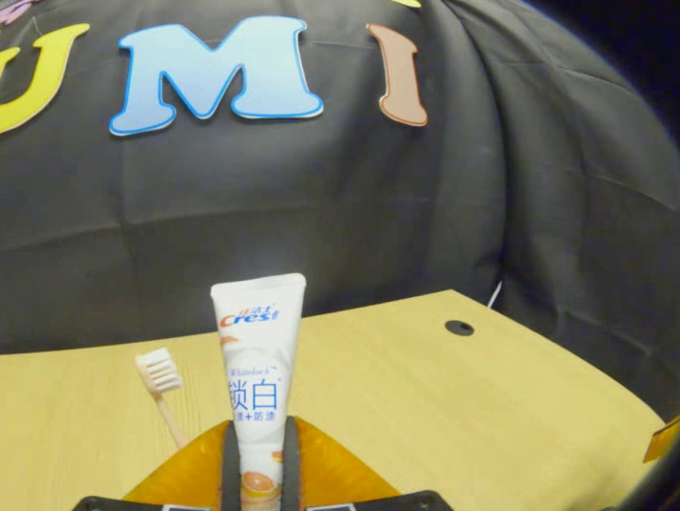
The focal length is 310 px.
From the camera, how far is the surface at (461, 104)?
Roughly 0.570 metres.
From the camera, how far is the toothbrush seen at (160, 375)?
Roughly 0.101 metres.
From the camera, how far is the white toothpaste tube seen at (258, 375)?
Roughly 0.116 metres.
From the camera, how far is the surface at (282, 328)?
Roughly 0.130 metres.
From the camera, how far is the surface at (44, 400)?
Roughly 0.200 metres.
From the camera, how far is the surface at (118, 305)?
Roughly 0.435 metres.
